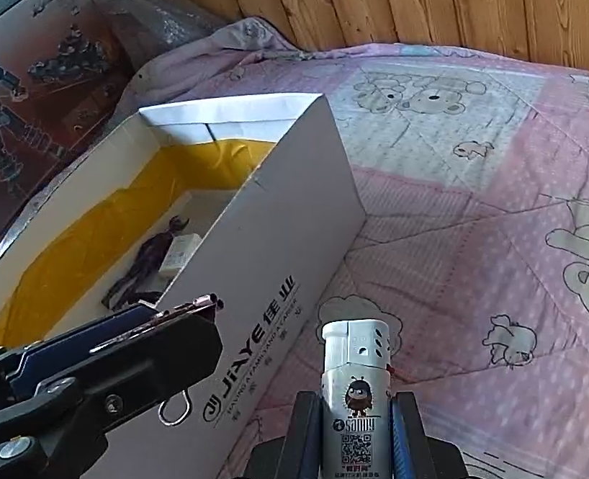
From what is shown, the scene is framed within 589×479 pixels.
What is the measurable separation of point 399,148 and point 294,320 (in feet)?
0.693

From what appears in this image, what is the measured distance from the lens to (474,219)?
12.69 inches

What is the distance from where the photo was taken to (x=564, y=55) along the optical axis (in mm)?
431

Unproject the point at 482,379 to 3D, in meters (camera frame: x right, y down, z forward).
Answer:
(0.110, 0.082, 0.235)

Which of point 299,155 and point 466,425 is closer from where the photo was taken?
point 466,425

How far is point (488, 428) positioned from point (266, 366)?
148 mm

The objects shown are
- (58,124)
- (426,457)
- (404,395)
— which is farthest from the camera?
(58,124)

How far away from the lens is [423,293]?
0.294 meters

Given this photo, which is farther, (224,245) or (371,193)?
(371,193)

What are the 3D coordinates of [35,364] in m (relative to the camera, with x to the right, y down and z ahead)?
(-0.086, 0.037, 0.123)

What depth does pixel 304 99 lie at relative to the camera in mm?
296

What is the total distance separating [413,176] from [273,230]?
6.60 inches

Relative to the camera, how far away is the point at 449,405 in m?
0.232

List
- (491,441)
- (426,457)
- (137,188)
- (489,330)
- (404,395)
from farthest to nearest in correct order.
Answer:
(137,188)
(489,330)
(491,441)
(404,395)
(426,457)

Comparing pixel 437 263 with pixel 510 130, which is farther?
pixel 510 130

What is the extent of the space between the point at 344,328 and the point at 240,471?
0.607 feet

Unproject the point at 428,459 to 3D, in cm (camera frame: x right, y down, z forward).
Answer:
(2.8, 4.8, 8.5)

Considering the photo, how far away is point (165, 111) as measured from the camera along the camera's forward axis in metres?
0.391

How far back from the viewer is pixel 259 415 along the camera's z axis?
0.916 feet

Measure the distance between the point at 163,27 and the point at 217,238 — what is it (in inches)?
24.91

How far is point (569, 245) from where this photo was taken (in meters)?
0.272

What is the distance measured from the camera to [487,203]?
12.98 inches

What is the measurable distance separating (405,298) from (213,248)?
14.1 centimetres
